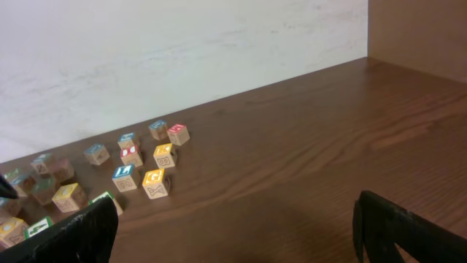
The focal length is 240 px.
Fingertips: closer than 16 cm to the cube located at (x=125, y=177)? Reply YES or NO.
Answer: NO
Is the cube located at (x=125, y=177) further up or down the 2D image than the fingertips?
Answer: up
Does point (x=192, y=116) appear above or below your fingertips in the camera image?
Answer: above
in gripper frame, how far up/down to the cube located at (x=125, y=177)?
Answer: down by 15.0 cm
